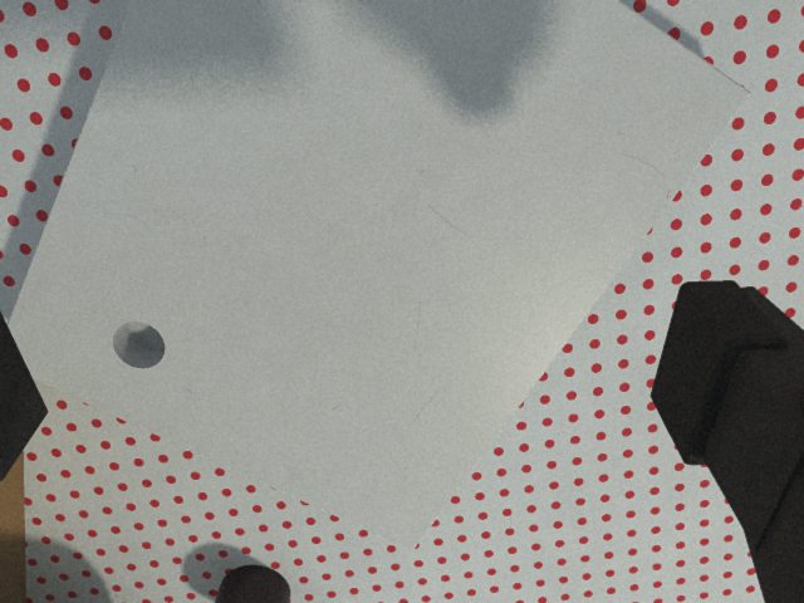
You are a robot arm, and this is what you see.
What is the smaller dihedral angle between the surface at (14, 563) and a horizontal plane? 90 degrees
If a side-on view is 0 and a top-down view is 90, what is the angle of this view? 69 degrees
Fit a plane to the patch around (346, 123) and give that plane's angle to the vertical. 90 degrees
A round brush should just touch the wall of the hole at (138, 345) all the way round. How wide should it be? 1.4 centimeters
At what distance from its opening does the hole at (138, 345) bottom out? 1.1 centimeters
